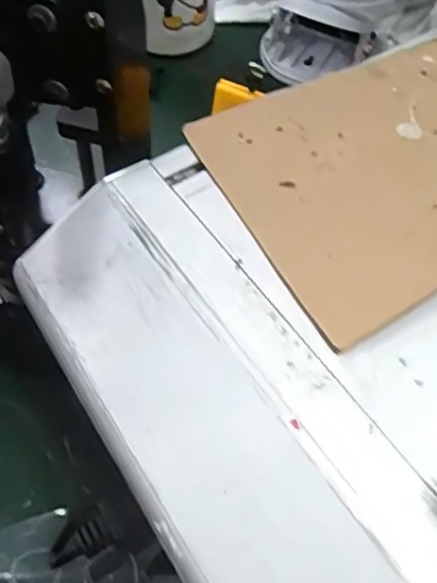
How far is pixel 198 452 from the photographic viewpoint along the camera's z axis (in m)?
0.216

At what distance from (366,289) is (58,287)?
120mm

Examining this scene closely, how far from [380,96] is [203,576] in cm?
20.9

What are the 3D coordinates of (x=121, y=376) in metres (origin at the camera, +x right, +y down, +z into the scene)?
(-0.036, 0.031, 0.234)

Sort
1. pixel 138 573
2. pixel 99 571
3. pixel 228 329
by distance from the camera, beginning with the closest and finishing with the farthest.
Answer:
pixel 228 329
pixel 99 571
pixel 138 573

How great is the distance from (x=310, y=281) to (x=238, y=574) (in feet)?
0.320

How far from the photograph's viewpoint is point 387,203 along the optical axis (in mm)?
250

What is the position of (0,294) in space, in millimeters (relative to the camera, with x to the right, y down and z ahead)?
(-127, 1, 360)

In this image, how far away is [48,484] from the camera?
334 millimetres

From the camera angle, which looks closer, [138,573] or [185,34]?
[138,573]

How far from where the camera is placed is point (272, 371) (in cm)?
21.4

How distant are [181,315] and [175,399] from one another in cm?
2.9

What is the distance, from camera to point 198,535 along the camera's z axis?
0.208 meters

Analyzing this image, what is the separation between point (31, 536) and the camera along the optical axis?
322 mm

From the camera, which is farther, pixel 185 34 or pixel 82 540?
pixel 185 34

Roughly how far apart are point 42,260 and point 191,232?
66 mm

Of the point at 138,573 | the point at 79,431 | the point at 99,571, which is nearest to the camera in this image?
the point at 99,571

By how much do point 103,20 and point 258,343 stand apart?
0.149 meters

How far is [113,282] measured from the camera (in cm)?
24.3

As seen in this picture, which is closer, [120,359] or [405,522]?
[405,522]

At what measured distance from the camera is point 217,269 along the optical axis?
23.4 cm

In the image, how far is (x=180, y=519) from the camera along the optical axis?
212mm

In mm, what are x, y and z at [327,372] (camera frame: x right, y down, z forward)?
(36, 26, 215)
